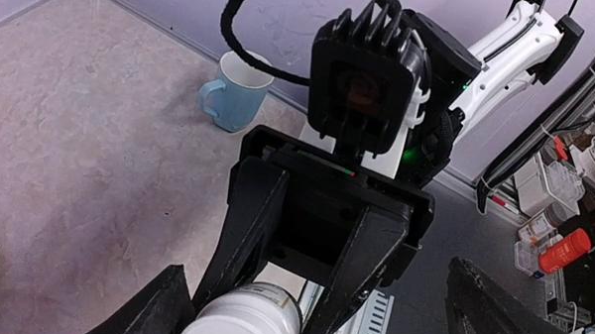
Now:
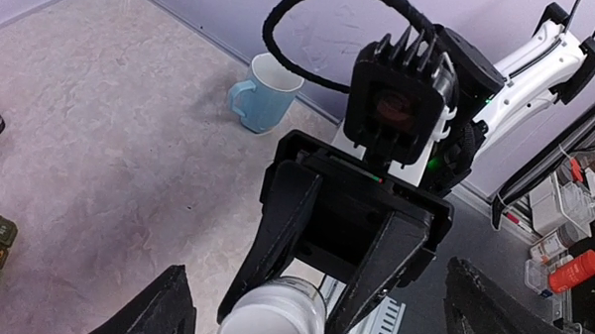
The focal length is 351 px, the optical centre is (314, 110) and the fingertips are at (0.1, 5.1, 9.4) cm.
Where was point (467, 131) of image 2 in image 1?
[444, 119]
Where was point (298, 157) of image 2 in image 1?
[264, 153]
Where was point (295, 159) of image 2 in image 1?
[260, 155]
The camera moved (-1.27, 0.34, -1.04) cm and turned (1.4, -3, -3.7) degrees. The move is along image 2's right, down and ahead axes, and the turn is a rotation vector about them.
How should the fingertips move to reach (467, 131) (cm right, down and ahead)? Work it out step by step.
Same point in image 1: (444, 119)
Lens distortion: small
Corrected for the turn = (444, 119) rotated by (-1.4, 3, 3.7) degrees = (464, 137)
Parallax in y = 137 - 131 = 6 px, too small to triangulate
Depth ~ 25.4 cm
Right of the camera ~ 11.8 cm
Down from the camera ~ 1.6 cm
From the fingertips = (right, down, depth) - fingertips = (11.8, 1.6, 25.4) - (0.1, 5.1, 9.4) = (11.7, -3.5, 16.0) cm
If I closed now, would that point be between the fingertips? no
